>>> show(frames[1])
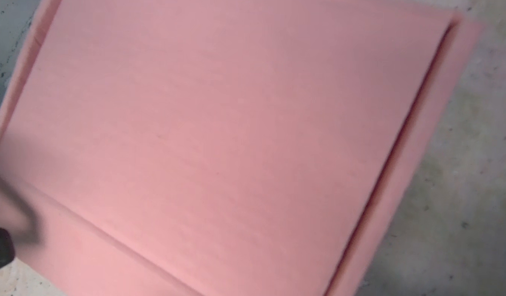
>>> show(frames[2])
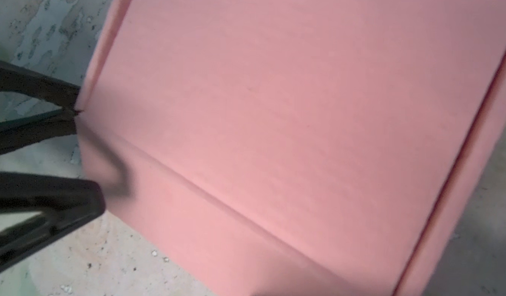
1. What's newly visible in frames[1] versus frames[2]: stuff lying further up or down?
up
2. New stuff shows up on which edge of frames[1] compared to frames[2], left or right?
right
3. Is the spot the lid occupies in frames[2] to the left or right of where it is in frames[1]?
right
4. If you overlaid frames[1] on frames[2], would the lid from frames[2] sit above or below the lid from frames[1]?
above
